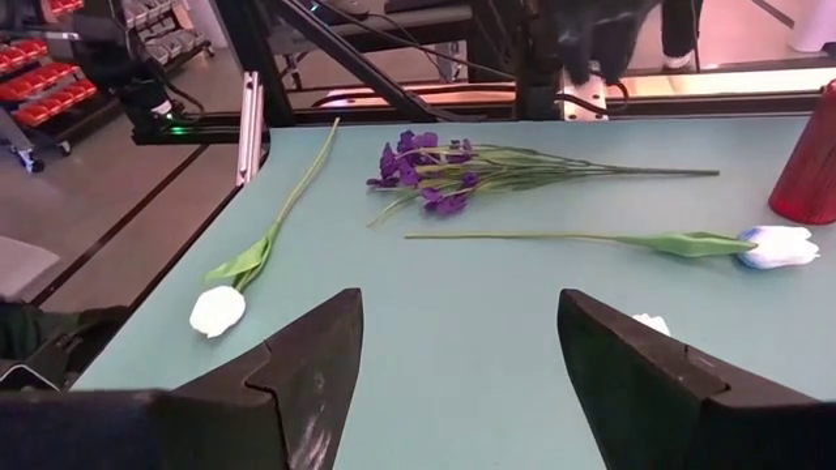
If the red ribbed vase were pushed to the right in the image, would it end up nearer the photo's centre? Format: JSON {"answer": "no"}
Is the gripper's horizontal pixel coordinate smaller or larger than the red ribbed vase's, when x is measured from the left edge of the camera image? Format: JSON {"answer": "smaller"}
